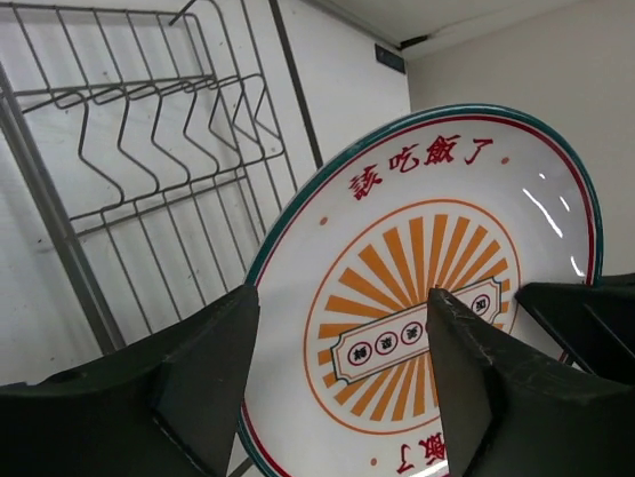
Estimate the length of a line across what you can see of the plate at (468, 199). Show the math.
Real span ~ 19.1 cm
Opposite edges: (264, 472), (548, 128)
Apparent span = sqrt((548 - 264)**2 + (472 - 128)**2) = 446 px
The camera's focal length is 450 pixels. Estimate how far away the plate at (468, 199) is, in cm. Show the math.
Distance = focal length * real span / apparent span = 450 * 19.1 / 446 = 19.3 cm
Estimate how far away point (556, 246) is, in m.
0.234
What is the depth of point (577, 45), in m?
0.762
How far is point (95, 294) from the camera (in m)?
0.378
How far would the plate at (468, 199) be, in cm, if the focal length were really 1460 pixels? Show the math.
Distance = focal length * real span / apparent span = 1460 * 19.1 / 446 = 62.5 cm
